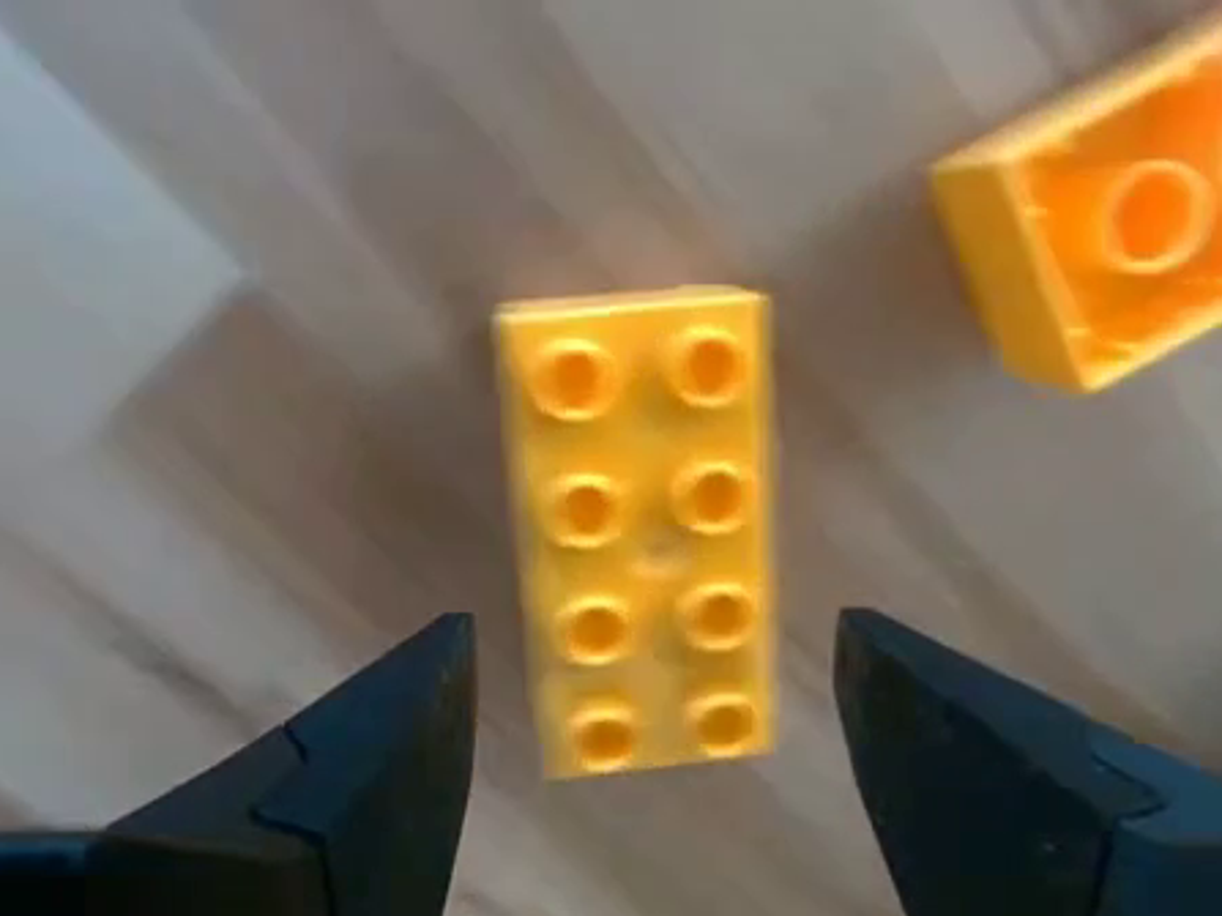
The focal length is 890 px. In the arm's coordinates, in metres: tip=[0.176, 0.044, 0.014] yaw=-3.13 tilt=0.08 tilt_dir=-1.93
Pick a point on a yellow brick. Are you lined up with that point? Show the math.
Yellow brick: at (643, 529)
Where the gripper would land: (666, 637)
Error right in the picture ≈ -0.003 m
Error up in the picture ≈ 0.014 m
Picture right, in the arm's axes = (cos(yaw), sin(yaw)) = (cos(-3.13), sin(-3.13)) = (-1.000, -0.012)
Picture up, in the arm's axes = (-sin(yaw), cos(yaw)) = (0.012, -1.000)
Move = error right · picture right + error up · picture up = -0.003 · (-1.000, -0.012) + 0.014 · (0.012, -1.000) = (0.003, -0.014) m
Target = tip + move = (0.176, 0.044) + (0.003, -0.014) = (0.179, 0.030) m
Distance to move = √(0.003² + (-0.014)²) = 0.014 m
Lined up (within 0.02 m)? 0.014 < 0.02, so yes
